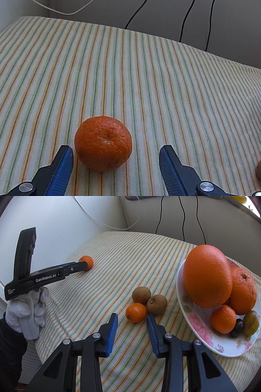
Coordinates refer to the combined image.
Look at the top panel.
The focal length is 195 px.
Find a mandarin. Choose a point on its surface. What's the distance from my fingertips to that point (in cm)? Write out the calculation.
Where the fingertips would meet: at (116, 149), depth ≈ 13.1 cm
Mandarin: at (103, 142), depth ≈ 11.8 cm
Forward = object depth - fingertip depth = 11.8 - 13.1 = -1.3 cm
Right of the fingertips ≈ -0.8 cm
Down from the fingertips ≈ -0.8 cm
Total distance = sqrt(forward^2 + right^2 + down^2) = sqrt((-1.3)^2 + (-0.8)^2 + (-0.8)^2) = 1.7 cm
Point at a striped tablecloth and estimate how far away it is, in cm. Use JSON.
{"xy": [88, 65], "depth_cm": 20.9}
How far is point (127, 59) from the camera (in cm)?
22.9
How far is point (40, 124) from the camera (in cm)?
14.9
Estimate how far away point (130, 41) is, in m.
0.259
